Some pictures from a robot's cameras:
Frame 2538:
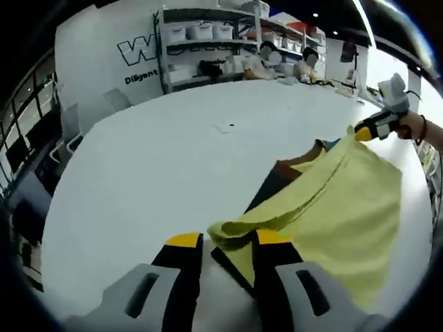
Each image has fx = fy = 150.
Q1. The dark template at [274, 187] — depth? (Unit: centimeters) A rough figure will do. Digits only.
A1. 17

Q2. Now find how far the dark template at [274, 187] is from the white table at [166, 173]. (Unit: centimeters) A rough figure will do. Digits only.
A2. 15

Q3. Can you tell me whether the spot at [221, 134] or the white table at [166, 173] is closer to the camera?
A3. white table at [166, 173]

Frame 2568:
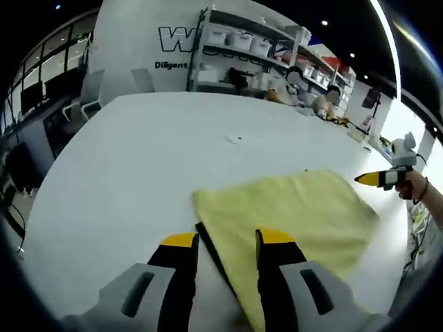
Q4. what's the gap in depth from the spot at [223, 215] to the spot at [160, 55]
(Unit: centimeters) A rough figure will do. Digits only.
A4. 144

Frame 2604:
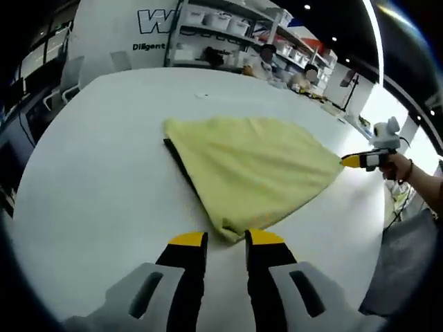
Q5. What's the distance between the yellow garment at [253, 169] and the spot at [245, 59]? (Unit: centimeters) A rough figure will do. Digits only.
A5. 234

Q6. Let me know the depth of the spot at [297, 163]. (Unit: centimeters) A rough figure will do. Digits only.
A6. 24

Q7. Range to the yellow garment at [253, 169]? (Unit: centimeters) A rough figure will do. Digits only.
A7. 20

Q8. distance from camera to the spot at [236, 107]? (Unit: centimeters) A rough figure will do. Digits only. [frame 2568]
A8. 63

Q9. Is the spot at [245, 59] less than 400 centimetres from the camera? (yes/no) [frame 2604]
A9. yes

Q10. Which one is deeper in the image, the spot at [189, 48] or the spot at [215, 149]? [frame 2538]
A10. spot at [189, 48]

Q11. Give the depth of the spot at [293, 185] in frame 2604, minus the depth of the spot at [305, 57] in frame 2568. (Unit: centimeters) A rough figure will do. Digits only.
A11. -197

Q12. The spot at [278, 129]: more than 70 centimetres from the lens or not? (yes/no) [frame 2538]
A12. no

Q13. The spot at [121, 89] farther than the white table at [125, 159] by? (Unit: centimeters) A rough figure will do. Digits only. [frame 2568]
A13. 135

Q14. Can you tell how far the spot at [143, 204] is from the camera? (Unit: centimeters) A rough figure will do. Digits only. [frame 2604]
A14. 13

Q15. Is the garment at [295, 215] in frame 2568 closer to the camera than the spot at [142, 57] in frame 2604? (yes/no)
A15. yes

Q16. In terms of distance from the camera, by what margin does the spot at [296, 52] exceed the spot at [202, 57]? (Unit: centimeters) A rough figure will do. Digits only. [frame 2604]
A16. 28

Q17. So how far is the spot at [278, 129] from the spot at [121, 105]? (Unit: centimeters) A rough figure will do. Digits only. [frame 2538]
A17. 165

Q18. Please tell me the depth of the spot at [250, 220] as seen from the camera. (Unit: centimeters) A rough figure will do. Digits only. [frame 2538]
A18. 11

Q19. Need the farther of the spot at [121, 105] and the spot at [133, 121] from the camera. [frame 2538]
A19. spot at [121, 105]

